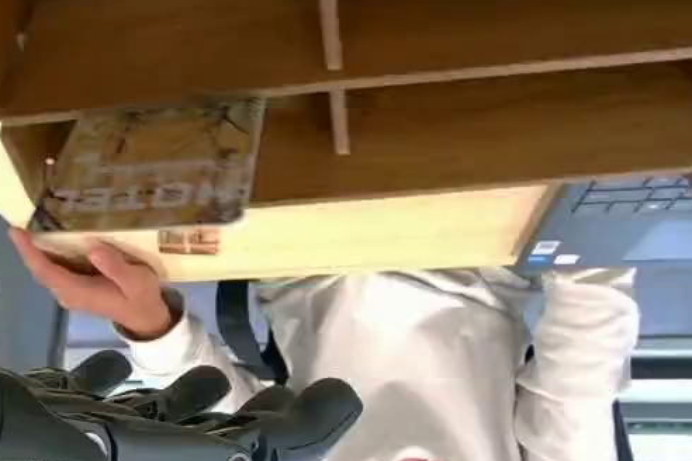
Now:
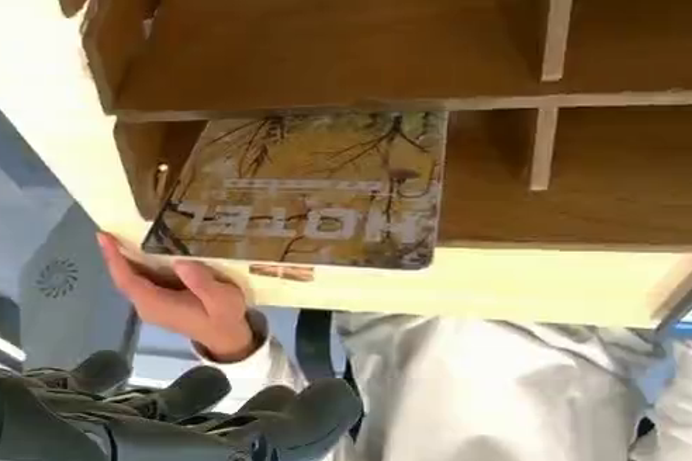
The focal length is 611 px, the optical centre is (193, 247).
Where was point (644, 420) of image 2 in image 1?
[529, 349]
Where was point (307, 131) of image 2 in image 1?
[156, 123]
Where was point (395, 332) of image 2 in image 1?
[307, 295]
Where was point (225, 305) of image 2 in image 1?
[141, 286]
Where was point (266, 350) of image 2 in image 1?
[184, 325]
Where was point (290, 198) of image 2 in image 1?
[142, 178]
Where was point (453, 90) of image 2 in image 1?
[265, 81]
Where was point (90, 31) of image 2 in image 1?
out of view
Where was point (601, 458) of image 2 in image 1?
[494, 388]
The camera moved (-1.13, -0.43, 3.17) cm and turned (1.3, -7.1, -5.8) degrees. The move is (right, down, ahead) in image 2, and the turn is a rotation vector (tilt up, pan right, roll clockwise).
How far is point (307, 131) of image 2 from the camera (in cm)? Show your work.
Same point in image 1: (156, 123)
Lens distortion: small
Without the rotation = (156, 123) rotated by (-1.3, 7.1, 5.8) degrees = (244, 138)
Disparity in x = 244 − 307 = -63 px
Pixels from centre = 244 − 193 = 51 px
Depth = (focal length × move right − pixels from centre × move ahead) ÷ disparity = (611 × (-1.13) − 51 × 3.17) ÷ (-63) = (-690.43 − 161.67) ÷ (-63) = -852.1 ÷ (-63) = 13.5 cm
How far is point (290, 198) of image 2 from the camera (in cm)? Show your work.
Same point in image 1: (142, 178)
Lens distortion: small
Without the rotation = (142, 178) rotated by (-1.3, 7.1, 5.8) degrees = (224, 191)
Disparity in x = 224 − 290 = -66 px
Pixels from centre = 224 − 193 = 31 px
Depth = (focal length × move right − pixels from centre × move ahead) ÷ disparity = (611 × (-1.13) − 31 × 3.17) ÷ (-66) = (-690.43 − 98.27) ÷ (-66) = -788.7 ÷ (-66) = 12.0 cm
